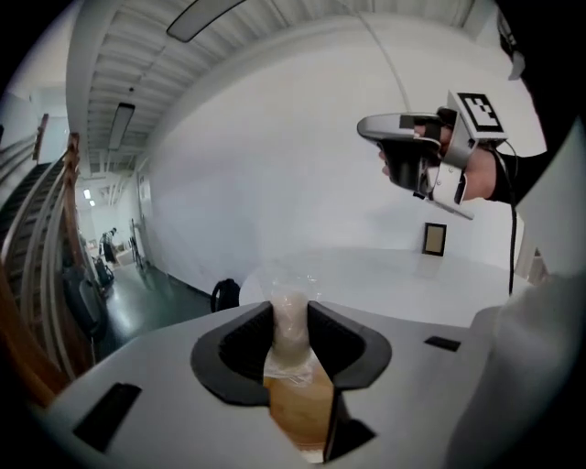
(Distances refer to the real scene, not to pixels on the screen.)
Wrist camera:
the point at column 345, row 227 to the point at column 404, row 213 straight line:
31.5 centimetres.
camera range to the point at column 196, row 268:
140.7 centimetres.
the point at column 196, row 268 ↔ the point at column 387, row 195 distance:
187.8 centimetres.
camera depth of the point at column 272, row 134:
72.3 centimetres.
